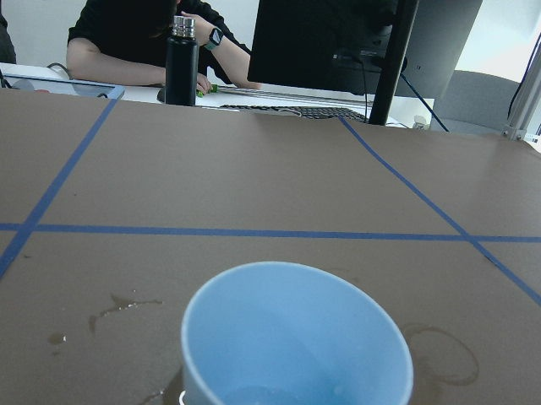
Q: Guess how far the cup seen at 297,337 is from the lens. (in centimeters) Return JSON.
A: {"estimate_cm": 18.2}
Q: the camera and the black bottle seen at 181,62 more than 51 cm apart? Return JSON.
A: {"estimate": true}
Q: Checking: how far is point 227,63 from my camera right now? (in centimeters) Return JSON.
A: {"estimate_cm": 126.4}
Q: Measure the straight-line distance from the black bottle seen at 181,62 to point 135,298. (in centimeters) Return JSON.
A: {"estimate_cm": 71.5}
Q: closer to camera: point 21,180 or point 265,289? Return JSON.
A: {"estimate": "point 265,289"}
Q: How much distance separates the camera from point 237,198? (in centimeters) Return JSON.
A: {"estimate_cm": 39.7}
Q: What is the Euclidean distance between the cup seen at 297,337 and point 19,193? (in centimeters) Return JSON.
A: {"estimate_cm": 29.3}
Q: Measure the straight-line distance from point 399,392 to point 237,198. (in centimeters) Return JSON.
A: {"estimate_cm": 28.2}
